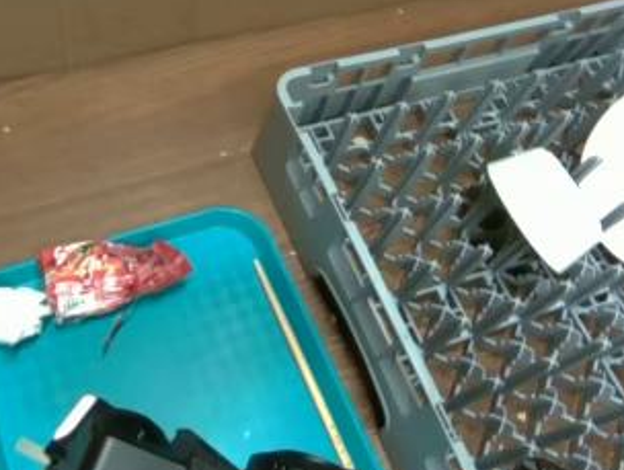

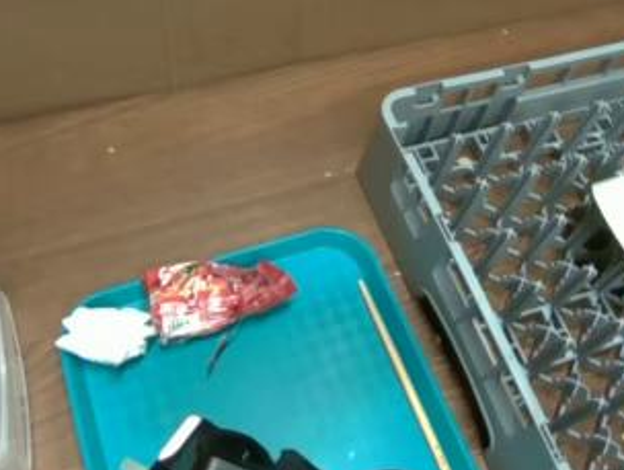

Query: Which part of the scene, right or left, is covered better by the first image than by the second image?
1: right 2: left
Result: 1: right
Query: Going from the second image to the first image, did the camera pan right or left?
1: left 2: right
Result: 2: right
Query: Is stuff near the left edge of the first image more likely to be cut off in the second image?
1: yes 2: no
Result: 2: no
